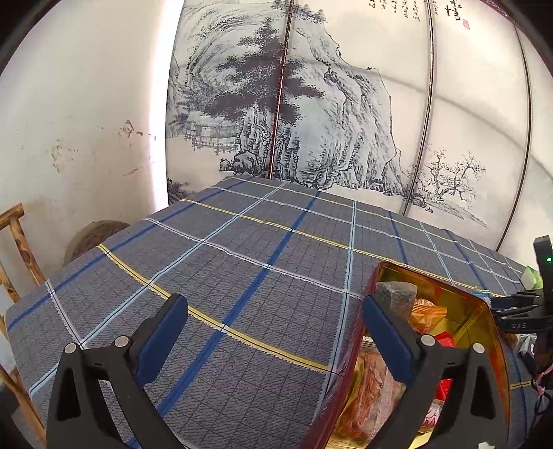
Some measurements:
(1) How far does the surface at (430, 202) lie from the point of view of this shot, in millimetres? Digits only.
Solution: 591
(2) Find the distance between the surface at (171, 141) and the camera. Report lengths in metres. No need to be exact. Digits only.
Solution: 0.77
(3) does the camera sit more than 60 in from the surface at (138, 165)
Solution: No.
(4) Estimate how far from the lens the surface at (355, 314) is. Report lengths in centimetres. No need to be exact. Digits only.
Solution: 21
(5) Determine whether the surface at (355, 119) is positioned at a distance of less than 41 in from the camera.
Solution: Yes.
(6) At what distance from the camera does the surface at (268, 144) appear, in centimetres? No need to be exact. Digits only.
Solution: 68
